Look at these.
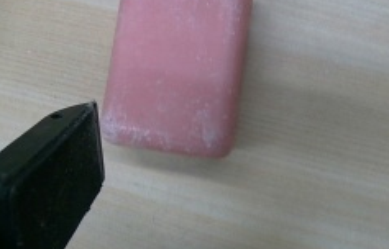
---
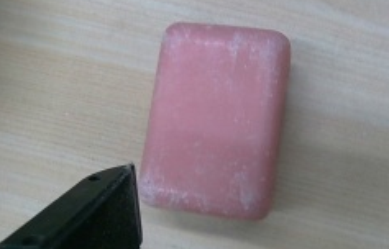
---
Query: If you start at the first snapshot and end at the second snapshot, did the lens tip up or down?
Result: up
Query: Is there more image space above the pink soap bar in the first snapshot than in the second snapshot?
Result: no
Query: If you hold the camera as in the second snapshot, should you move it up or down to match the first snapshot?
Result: down
